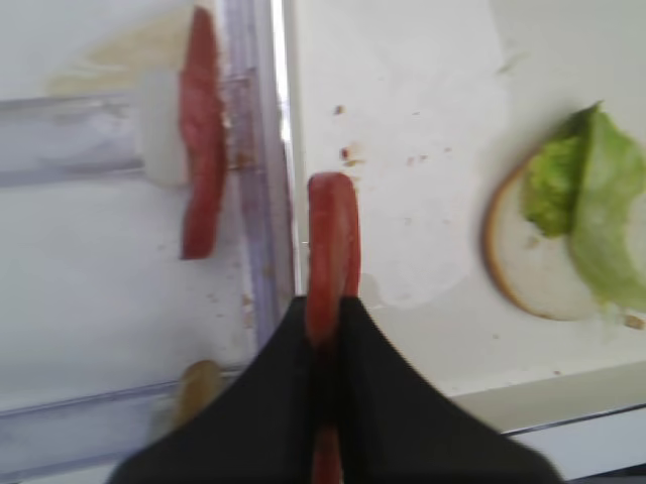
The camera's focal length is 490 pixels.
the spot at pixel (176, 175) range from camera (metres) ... 0.22
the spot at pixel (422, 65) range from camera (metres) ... 0.22
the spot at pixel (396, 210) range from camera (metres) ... 0.23
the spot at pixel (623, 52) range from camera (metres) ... 0.23
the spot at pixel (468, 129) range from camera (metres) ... 0.23
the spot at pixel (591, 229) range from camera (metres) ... 0.22
